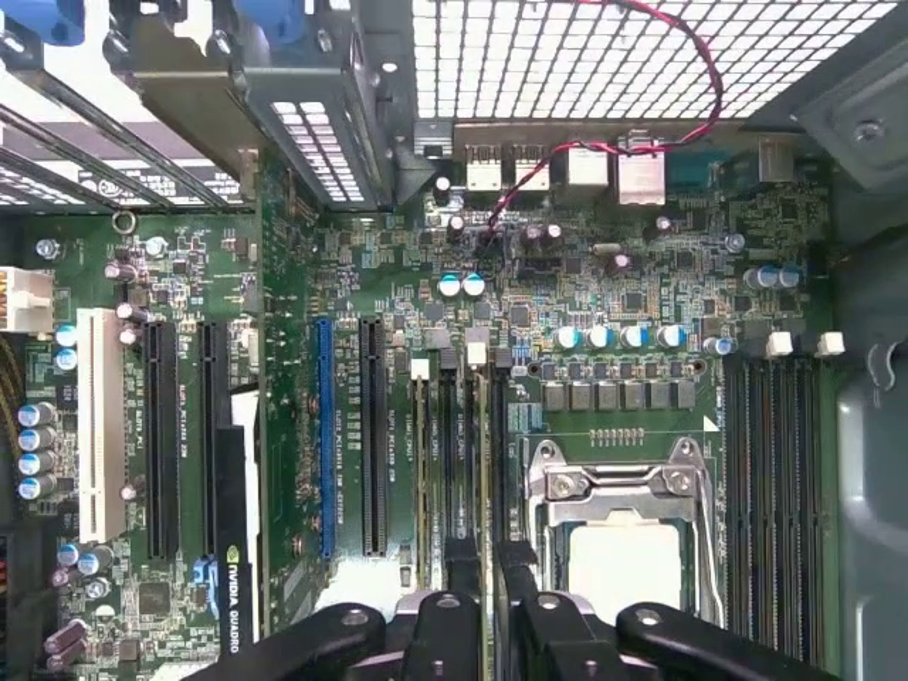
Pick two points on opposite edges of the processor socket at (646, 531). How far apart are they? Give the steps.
Physical size ≈ 7.2 cm
Edge pixels: (527, 532), (712, 531)
Size in pixels = √((712 − 527)² + (532 − 531)²) = 185 px
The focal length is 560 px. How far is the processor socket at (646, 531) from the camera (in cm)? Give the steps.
Distance = focal length × physical size / size in pixels = 560 × 7.2 / 185 = 21.8 cm
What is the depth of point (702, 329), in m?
0.223
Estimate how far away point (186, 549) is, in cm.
21.7
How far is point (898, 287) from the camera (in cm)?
19.6
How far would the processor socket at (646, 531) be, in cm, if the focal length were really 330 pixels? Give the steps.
Distance = focal length × physical size / size in pixels = 330 × 7.2 / 185 = 12.8 cm
